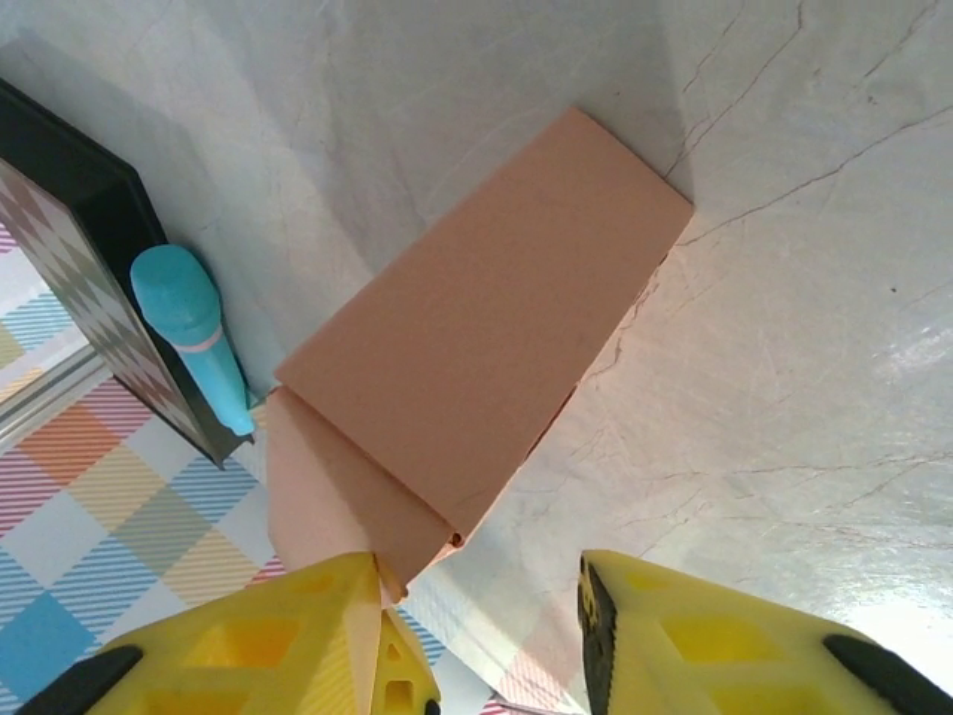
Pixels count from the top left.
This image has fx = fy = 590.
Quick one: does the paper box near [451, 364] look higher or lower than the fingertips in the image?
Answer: higher
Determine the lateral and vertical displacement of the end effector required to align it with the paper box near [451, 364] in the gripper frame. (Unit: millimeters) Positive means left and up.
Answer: 5, 27
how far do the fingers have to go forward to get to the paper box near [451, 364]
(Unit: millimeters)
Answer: 22
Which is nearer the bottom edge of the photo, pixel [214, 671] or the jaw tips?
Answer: pixel [214, 671]
